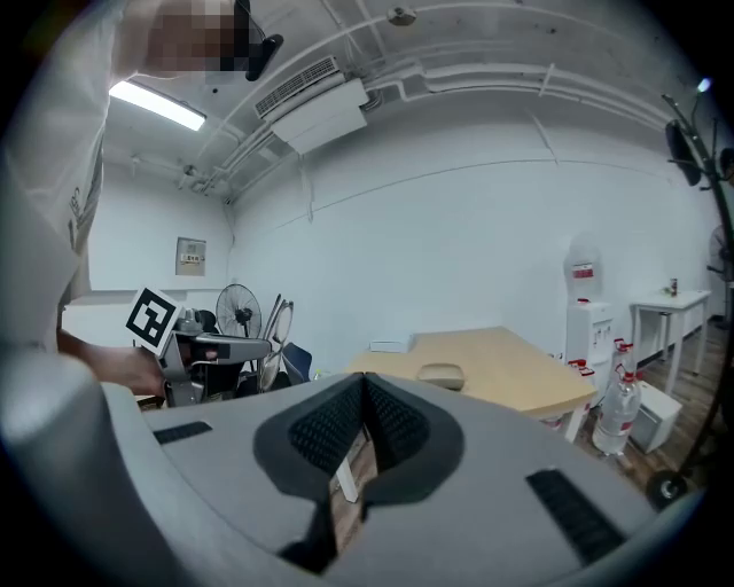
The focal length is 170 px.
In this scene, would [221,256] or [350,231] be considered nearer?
[350,231]

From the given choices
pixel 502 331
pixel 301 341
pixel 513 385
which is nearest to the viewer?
pixel 513 385

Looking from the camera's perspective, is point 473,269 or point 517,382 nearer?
point 517,382

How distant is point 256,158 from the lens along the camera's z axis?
187.8cm

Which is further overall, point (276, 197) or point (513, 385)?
point (276, 197)

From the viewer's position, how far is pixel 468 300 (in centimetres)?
125.1

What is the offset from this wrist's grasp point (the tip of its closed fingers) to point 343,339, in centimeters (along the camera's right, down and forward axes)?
(-24.3, 45.7, 155.7)

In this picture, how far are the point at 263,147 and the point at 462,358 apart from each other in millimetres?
2933

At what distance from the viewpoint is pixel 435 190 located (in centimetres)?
134.7

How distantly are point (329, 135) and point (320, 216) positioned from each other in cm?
90.4

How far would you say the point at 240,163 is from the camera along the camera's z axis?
173.5 centimetres

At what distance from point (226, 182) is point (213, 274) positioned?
145.7cm

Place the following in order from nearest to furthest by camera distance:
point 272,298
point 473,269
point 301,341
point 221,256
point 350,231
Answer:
point 473,269, point 350,231, point 301,341, point 272,298, point 221,256

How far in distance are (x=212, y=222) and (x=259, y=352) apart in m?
3.31

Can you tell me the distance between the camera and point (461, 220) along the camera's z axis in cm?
126.9

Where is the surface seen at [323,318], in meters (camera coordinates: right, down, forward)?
(-0.465, 0.308, 1.752)

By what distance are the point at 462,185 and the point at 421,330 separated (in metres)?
1.31

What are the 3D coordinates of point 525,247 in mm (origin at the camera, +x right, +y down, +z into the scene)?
(1244, -329, 1071)

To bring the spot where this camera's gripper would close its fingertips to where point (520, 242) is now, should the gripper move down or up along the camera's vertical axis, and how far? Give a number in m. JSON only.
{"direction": "up", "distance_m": 0.419}

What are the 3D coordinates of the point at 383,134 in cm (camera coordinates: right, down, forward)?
(16.4, -169.6, 152.8)

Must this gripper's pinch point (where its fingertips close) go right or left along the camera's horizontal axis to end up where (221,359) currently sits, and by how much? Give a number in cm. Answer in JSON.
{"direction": "left", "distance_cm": 17.8}

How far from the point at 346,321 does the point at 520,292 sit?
1524 millimetres

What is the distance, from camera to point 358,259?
5.284 feet

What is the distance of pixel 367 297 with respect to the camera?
157.1 cm

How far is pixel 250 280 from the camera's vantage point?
226.3 cm

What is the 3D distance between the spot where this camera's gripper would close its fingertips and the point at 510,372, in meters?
0.73

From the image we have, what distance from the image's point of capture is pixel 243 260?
92.57 inches
